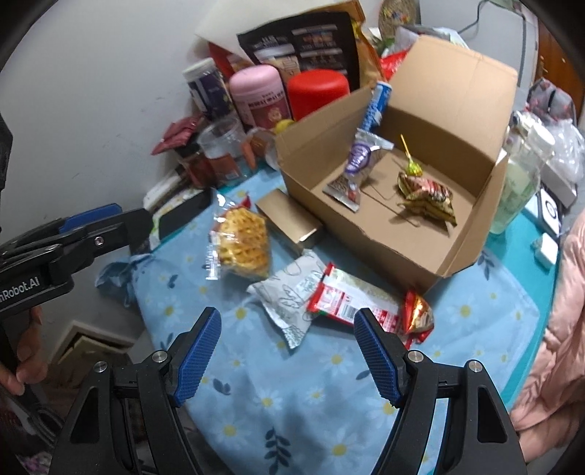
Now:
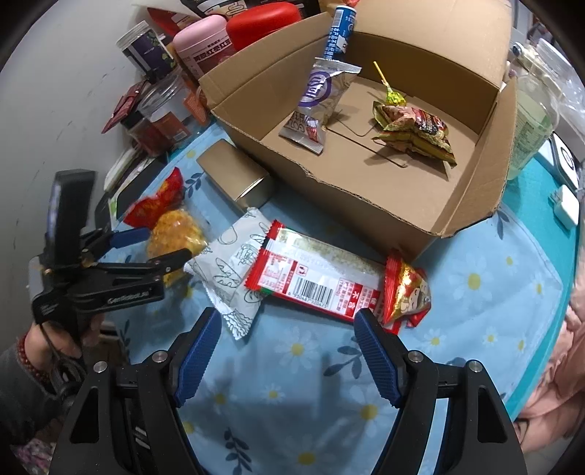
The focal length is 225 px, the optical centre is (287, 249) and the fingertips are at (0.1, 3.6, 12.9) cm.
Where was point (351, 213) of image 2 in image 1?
[380, 258]
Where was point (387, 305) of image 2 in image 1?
[407, 322]
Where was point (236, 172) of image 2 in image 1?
[293, 219]
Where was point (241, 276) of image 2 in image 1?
[304, 300]
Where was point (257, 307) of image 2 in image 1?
[309, 325]
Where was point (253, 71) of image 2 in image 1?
[313, 136]
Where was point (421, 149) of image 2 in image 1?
[431, 212]
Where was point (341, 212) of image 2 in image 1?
[372, 257]
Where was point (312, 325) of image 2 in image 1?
[348, 341]
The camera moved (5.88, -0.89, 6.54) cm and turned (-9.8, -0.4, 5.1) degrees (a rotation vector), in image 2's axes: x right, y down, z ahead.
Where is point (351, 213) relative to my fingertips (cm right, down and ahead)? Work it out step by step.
Match in image 1: (380, 258)
Lens distortion: too large to triangulate
Depth ~ 15.9 cm
Right of the camera ~ 4.7 cm
Down from the camera ~ -2.6 cm
Offset = (right, down, depth) - fingertips = (4.7, -2.6, 15.9) - (0.1, 3.6, 12.9) = (4.6, -6.2, 3.0) cm
Between the fingers? no
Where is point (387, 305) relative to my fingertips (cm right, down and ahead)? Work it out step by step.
Match in image 1: (407, 322)
Lens distortion: too large to triangulate
Depth ~ 13.7 cm
Right of the camera ~ 6.7 cm
Down from the camera ~ 3.8 cm
Offset = (right, down, depth) - fingertips = (6.7, 3.8, 13.7) - (0.1, 3.6, 12.9) = (6.6, 0.2, 0.8) cm
Between the fingers? no
